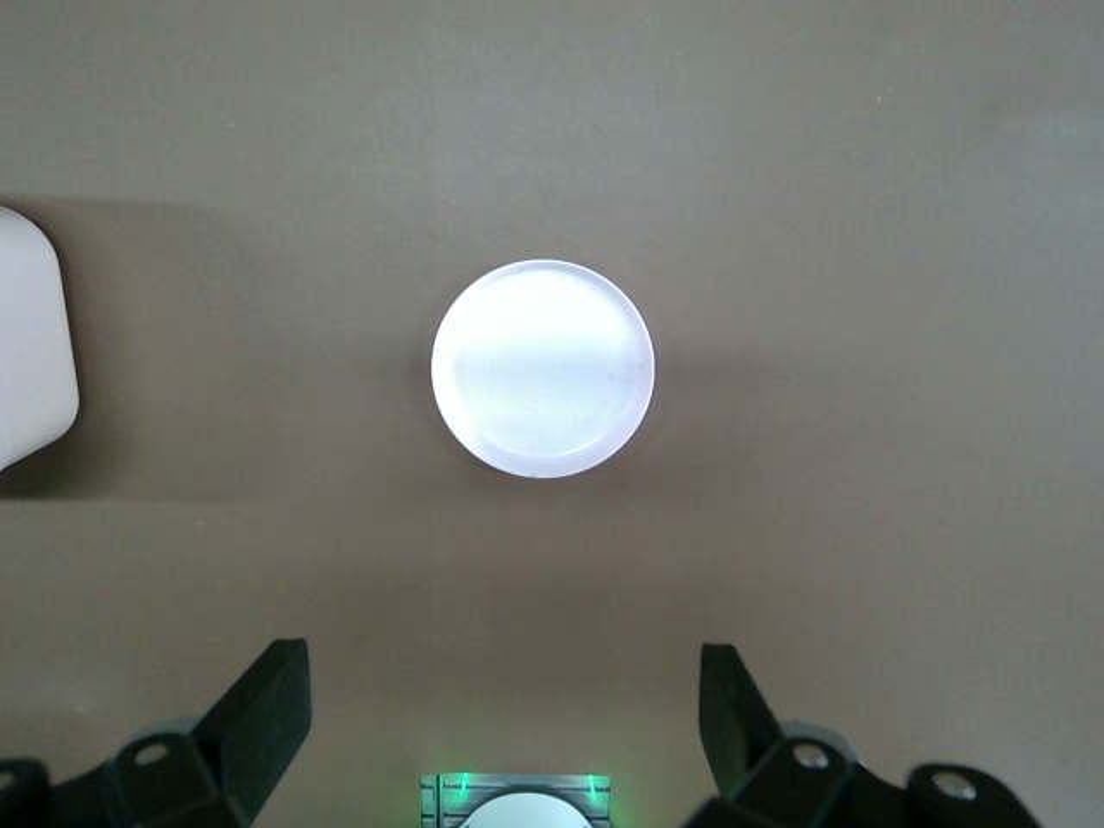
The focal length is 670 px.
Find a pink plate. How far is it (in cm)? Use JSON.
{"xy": [540, 366], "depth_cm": 56.9}
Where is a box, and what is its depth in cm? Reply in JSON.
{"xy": [35, 337], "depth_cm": 49.8}
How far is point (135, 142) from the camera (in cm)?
51.9
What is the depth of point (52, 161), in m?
0.522
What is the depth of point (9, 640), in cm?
63.4
